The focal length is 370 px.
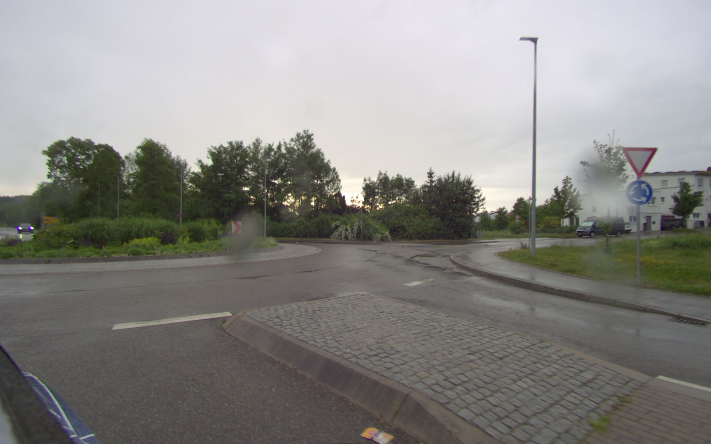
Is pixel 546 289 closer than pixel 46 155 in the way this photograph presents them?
Yes

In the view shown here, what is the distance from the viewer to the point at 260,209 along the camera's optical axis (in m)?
41.2

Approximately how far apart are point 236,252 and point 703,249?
21.0 m

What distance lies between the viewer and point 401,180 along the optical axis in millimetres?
50666

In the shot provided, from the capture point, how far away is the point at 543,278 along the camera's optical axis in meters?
10.1

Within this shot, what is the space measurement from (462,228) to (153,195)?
38086mm

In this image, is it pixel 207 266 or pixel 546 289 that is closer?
pixel 546 289

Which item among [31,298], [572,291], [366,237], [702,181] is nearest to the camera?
[31,298]

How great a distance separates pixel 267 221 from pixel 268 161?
8359 millimetres

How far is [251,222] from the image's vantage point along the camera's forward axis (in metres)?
36.8

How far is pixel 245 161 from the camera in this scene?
43783 mm

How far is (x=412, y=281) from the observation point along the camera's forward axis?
965 centimetres

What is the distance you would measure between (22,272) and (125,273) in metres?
2.59

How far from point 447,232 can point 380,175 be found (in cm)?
1492

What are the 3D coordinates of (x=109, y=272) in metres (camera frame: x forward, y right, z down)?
(10.34, -6.74, 1.40)

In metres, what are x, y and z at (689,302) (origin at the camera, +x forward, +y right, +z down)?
(7.54, 6.93, 1.62)

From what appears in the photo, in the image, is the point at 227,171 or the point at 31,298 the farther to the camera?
the point at 227,171

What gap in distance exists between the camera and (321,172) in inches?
1725

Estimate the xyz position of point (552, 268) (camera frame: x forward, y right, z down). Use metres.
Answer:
(11.66, 6.38, 1.47)

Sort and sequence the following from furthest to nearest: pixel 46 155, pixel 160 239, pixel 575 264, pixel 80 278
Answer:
pixel 46 155, pixel 160 239, pixel 575 264, pixel 80 278

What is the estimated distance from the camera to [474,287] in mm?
9230

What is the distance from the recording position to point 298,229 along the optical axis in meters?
36.4

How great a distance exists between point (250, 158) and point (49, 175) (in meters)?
61.0
